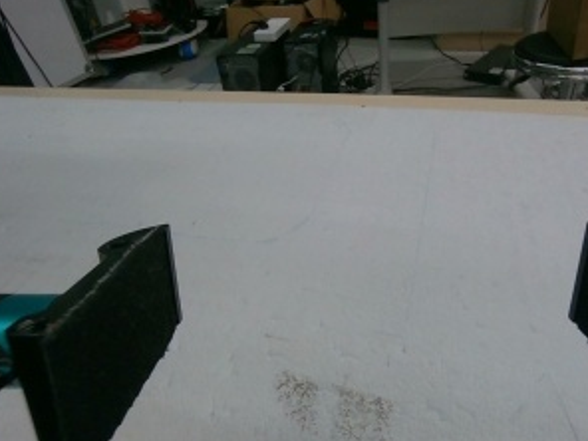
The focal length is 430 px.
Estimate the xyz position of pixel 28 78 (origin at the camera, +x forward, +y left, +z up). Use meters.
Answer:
(1.271, 0.742, 0.400)

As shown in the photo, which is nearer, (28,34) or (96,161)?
(96,161)

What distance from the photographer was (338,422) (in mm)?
167

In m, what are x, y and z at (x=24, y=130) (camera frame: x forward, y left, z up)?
(0.459, 0.272, 0.092)

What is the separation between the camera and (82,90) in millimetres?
542

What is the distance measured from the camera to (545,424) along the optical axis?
0.154 m

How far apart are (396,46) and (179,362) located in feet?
8.728

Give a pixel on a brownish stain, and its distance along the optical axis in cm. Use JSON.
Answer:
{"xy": [362, 408], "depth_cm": 17.0}

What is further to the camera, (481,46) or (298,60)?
(481,46)

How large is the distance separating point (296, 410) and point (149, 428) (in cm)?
5.9

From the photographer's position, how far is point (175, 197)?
0.317 metres

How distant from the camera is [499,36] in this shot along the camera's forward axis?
2215 millimetres

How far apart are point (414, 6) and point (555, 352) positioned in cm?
172.5

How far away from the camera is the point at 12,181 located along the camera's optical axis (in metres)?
0.371

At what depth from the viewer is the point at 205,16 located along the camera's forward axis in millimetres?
2980

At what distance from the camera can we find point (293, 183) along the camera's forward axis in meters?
0.311

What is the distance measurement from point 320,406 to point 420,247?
0.108m

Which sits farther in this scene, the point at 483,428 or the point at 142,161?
the point at 142,161
